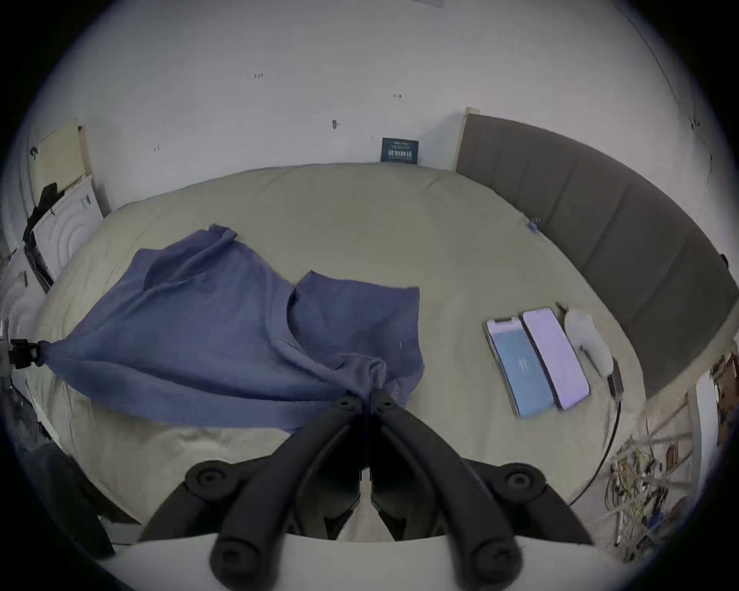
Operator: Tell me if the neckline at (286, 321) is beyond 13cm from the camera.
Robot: Yes
